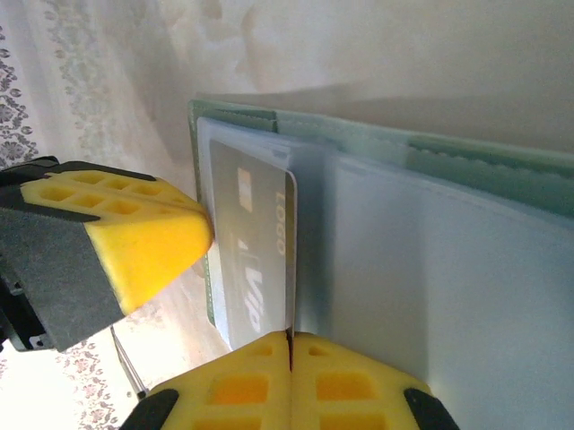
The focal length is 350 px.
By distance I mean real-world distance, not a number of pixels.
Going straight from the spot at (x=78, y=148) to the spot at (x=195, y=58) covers 0.384 meters.
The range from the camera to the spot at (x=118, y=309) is 0.118 meters.
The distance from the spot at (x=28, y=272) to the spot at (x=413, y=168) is 0.121 meters.
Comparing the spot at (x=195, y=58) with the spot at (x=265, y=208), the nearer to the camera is the spot at (x=265, y=208).
